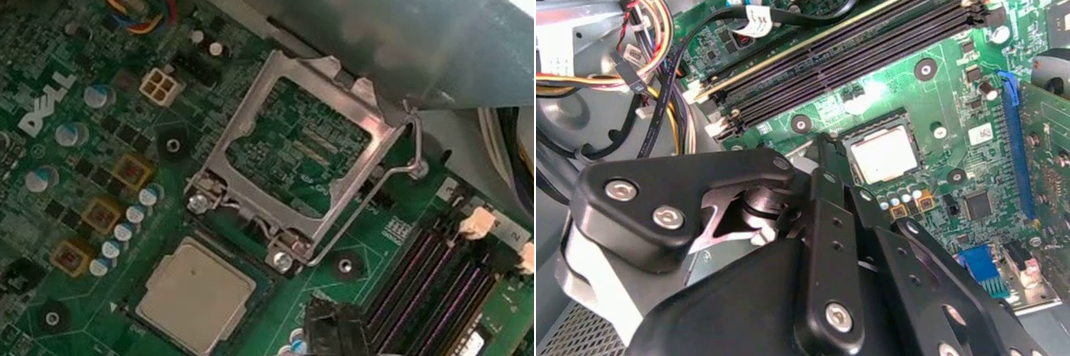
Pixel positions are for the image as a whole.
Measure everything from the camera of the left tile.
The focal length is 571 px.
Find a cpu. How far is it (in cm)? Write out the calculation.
Location: (194, 296)
Endpoints: (156, 270), (235, 326)
Span in the image = sqrt((235 - 156)**2 + (326 - 270)**2) = 97 px
True span ~ 3.4 cm
Distance from the camera = focal length * true span / span in the image = 571 * 3.4 / 97 = 20.0 cm
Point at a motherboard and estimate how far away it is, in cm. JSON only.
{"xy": [59, 182], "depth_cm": 20.6}
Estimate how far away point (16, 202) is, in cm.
20.5
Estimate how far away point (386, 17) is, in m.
0.109
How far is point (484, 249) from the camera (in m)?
0.196
